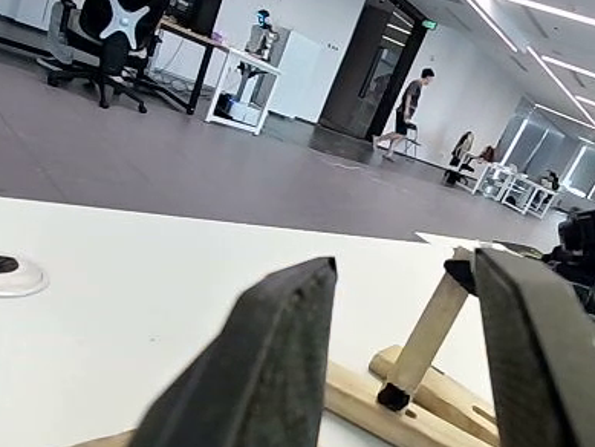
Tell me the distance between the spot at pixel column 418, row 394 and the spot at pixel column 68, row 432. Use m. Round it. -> The 3D distance between the spot at pixel column 418, row 394 and the spot at pixel column 68, row 432 comes to 0.25 m.
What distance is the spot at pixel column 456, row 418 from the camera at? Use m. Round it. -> The camera sees the spot at pixel column 456, row 418 at a depth of 0.37 m.
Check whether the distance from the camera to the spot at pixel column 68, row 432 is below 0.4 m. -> Yes
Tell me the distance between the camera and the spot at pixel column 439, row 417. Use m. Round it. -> The camera sees the spot at pixel column 439, row 417 at a depth of 0.37 m.
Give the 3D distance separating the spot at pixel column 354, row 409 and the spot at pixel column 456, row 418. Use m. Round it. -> The distance of the spot at pixel column 354, row 409 from the spot at pixel column 456, row 418 is about 0.10 m.
